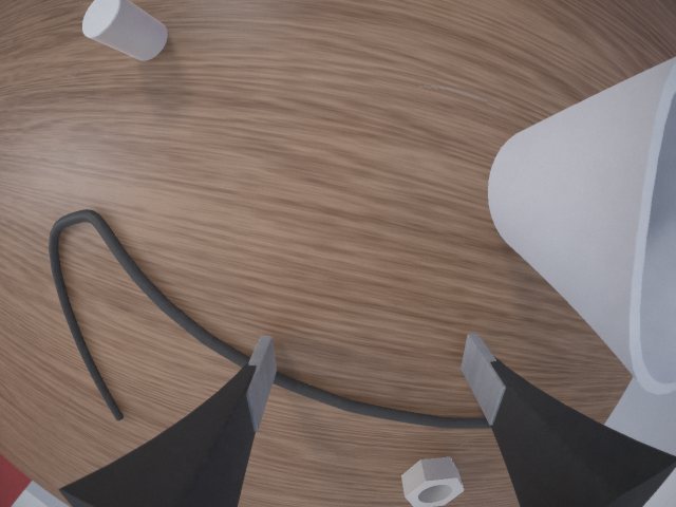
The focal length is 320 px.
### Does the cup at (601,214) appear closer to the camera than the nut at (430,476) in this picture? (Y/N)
Y

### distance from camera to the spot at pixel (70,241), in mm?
128 millimetres

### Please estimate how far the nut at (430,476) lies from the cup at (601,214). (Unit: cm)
16.3 centimetres

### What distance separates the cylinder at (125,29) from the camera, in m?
0.078 metres

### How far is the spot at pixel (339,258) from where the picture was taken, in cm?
12.7 centimetres

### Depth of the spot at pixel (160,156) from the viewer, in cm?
11.7 centimetres

